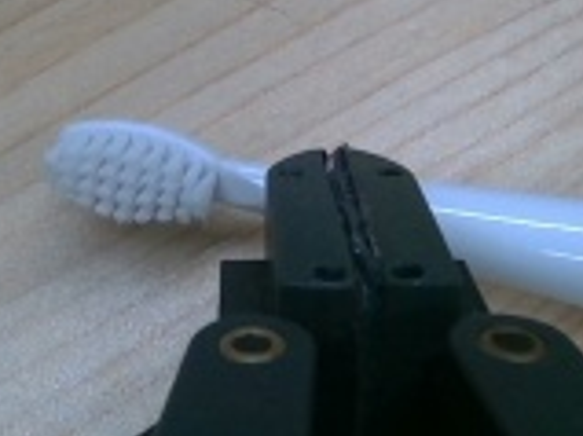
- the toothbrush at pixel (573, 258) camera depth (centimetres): 10.7
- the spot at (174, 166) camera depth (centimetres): 9.6
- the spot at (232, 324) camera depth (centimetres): 7.6
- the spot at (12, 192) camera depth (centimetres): 12.3
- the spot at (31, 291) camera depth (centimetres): 11.8
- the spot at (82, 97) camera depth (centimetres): 12.9
